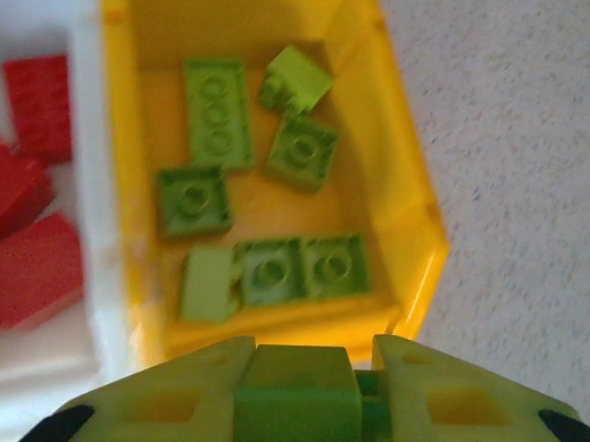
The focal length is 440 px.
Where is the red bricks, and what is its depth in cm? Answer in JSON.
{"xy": [28, 267], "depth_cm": 17.2}
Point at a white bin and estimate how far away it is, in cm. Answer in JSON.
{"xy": [97, 267], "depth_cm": 13.7}
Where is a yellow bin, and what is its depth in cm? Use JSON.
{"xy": [404, 199], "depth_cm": 18.2}
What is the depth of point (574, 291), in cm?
28.3
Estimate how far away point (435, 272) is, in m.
0.180
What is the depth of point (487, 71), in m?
0.319
